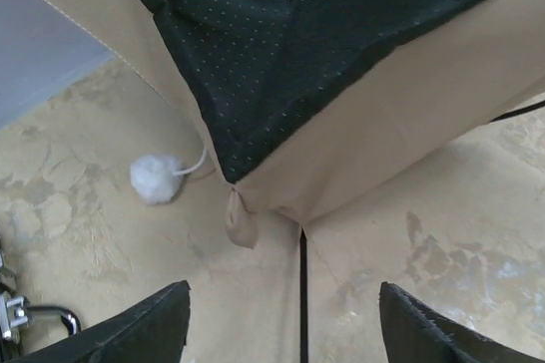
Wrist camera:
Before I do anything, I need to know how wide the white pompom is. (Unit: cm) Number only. 4.2
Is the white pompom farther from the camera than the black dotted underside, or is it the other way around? white pompom
